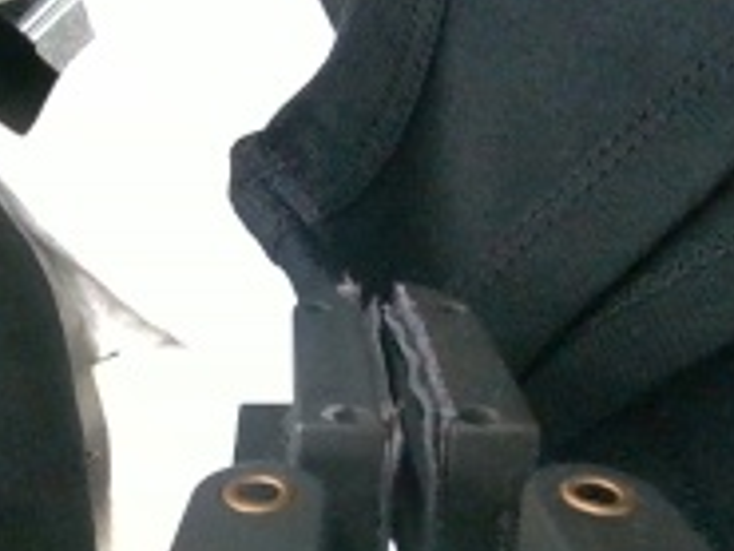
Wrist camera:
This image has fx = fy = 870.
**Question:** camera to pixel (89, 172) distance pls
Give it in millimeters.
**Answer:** Looks like 283 millimeters.

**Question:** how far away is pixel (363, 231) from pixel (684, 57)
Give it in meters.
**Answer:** The distance is about 0.060 meters.

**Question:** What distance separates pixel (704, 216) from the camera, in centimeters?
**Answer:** About 10.0 centimeters.

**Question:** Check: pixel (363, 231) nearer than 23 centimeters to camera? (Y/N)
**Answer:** Y.

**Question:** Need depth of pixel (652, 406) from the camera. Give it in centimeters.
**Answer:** 10.9 centimeters from the camera.

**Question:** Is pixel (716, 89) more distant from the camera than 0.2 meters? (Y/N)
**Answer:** N.

